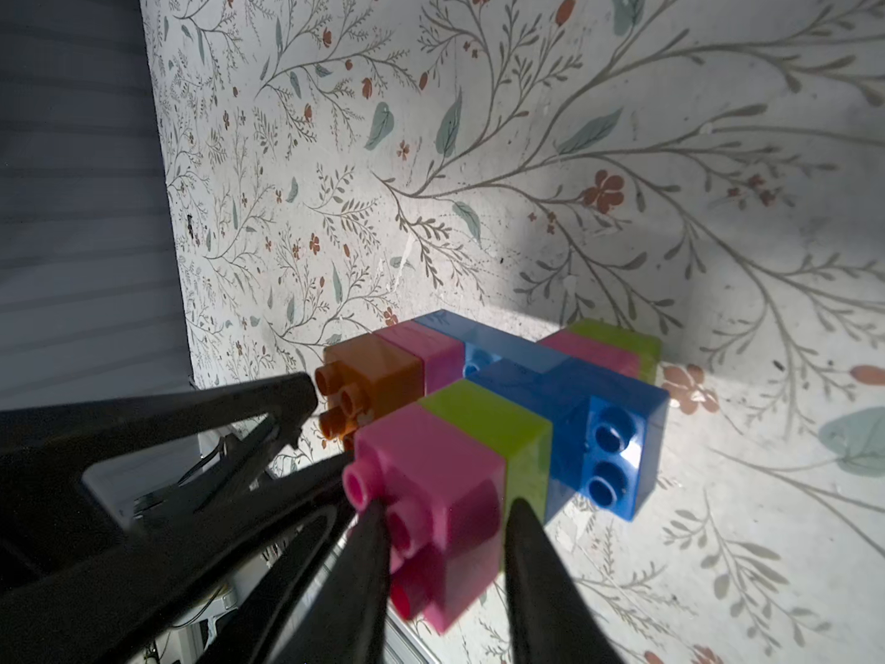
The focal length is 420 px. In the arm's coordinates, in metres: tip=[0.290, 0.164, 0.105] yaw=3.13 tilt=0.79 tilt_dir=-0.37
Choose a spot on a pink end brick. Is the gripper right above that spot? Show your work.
Pink end brick: pixel (443, 467)
Where the gripper would land: (457, 521)
Error right in the picture ≈ 0.000 m
Error up in the picture ≈ 0.015 m
Picture right, in the arm's axes = (cos(yaw), sin(yaw)) = (cos(3.13), sin(3.13)) = (-1.000, 0.012)
Picture up, in the arm's axes = (-sin(yaw), cos(yaw)) = (-0.012, -1.000)
Move = error right × picture right + error up × picture up = 0.000 × (-1.000, 0.012) + 0.015 × (-0.012, -1.000) = (0.000, -0.015) m
Target = tip + move = (0.290, 0.164) + (0.000, -0.015) = (0.290, 0.149) m
Distance to move = √(0.000² + (-0.015)²) = 0.015 m
Lined up (within 0.02 m)? 0.015 < 0.02, so yes
